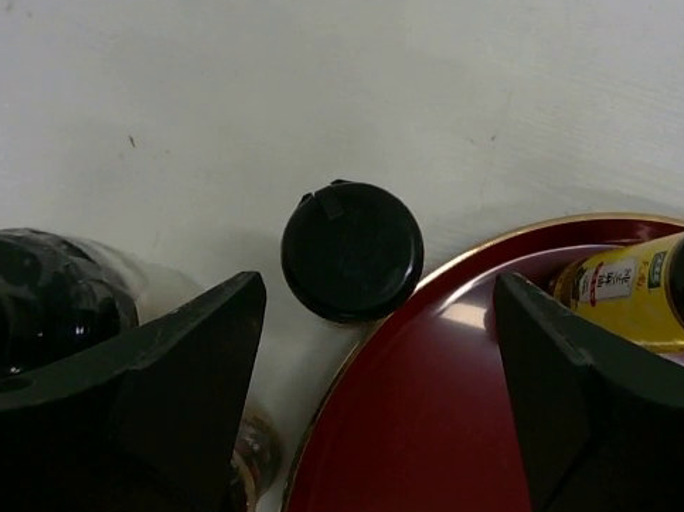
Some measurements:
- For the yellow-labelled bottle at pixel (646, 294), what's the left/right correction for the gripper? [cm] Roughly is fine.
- right 8 centimeters
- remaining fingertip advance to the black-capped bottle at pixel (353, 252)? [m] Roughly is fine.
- 0.01 meters
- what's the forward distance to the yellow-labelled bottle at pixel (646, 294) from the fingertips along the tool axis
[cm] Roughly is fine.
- 1 centimeter
